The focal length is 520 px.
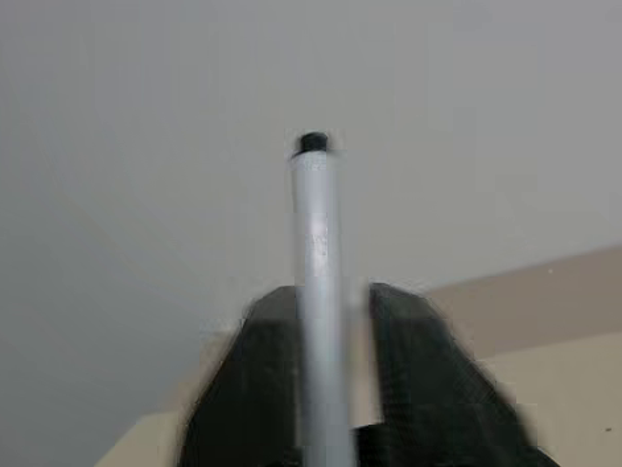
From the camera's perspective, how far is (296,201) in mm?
99

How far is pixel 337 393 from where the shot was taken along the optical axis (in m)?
0.08

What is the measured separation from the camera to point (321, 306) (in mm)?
87

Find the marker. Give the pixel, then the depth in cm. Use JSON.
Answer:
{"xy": [321, 323], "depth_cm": 8.5}

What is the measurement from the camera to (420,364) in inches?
2.64

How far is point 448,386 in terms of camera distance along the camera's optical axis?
0.214 ft

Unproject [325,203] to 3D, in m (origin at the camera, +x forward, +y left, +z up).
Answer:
(0.095, -0.002, 0.006)

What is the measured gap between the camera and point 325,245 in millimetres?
92

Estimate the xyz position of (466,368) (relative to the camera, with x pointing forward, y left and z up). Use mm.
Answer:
(69, -21, -18)

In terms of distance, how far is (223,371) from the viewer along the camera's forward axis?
68 mm

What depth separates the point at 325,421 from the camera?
0.08 metres
